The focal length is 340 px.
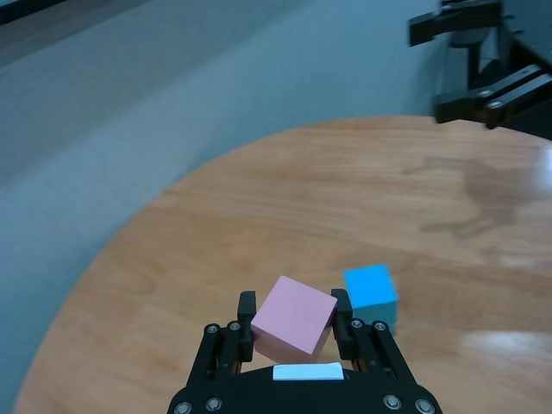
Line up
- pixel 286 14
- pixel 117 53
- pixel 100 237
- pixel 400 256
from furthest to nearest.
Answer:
pixel 286 14 → pixel 100 237 → pixel 117 53 → pixel 400 256

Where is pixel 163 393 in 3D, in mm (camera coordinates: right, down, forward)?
(-88, 148, 271)

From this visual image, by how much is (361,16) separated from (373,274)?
2.217 ft

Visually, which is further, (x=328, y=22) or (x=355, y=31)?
(x=355, y=31)

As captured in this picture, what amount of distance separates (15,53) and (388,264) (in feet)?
1.29

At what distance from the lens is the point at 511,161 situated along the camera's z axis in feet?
1.17

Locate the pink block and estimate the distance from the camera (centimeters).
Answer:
(293, 318), 15.0 centimeters

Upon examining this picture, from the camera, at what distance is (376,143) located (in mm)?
436

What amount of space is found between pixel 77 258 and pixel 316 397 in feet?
1.33

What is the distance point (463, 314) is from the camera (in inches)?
10.20

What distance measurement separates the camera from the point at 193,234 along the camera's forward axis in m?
0.40

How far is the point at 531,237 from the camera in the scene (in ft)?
0.95

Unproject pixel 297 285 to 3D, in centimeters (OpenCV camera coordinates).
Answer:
(1.2, 3.6, 16.2)

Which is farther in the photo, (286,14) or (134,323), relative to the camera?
(286,14)

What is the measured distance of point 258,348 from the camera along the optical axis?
0.16 m

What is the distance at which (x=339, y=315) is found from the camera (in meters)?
0.16

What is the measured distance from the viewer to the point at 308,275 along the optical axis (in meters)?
0.32

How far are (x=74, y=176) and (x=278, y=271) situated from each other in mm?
256
